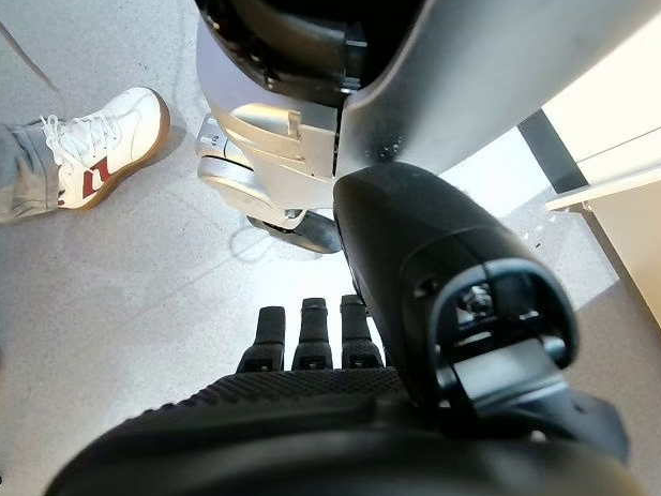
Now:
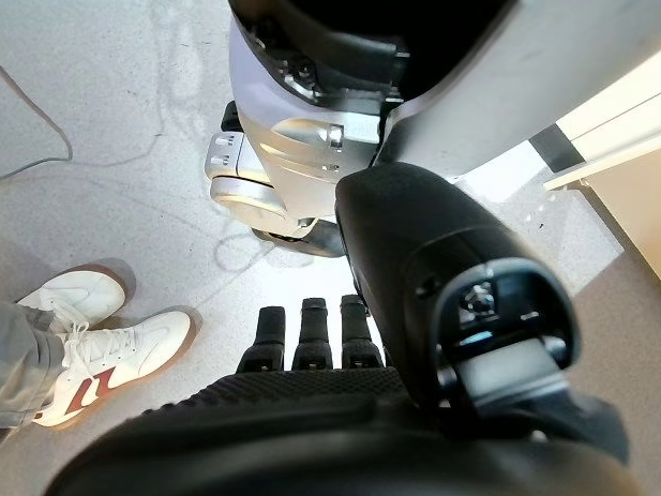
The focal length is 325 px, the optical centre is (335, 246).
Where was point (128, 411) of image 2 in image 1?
[103, 382]
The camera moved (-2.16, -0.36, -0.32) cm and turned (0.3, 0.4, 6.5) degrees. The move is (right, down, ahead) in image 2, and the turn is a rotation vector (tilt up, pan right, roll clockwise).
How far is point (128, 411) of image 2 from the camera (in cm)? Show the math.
Same point in image 1: (103, 382)
Lens distortion: small
Without the rotation = (103, 382) rotated by (-0.3, -0.4, -6.5) degrees = (116, 410)
Parallax in x = 116 - 128 = -12 px
Pixels from centre = 116 - 335 = -219 px
Depth = (focal length * move right - pixels from centre * move ahead) / parallax = (325 * (-2.16) - (-219) * (-0.32)) / (-12) = (-702 - 70.08) / (-12) = -772.08 / (-12) = 64.3 cm
